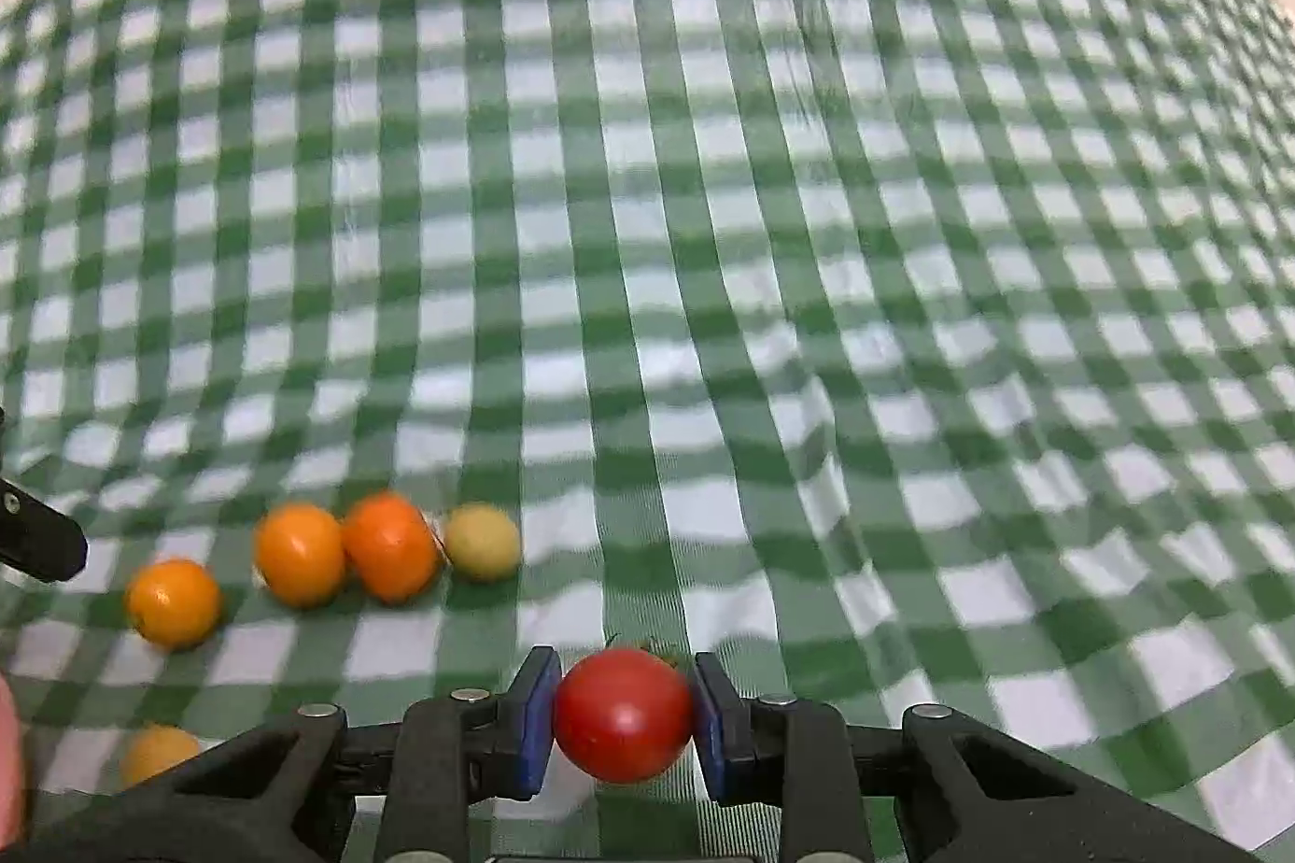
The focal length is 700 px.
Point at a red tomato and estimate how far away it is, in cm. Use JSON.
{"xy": [625, 710], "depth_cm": 12.0}
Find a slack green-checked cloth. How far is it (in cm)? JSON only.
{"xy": [884, 280], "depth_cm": 38.5}
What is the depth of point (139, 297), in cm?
37.9
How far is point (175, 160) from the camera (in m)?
0.375
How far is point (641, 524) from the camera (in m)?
0.273
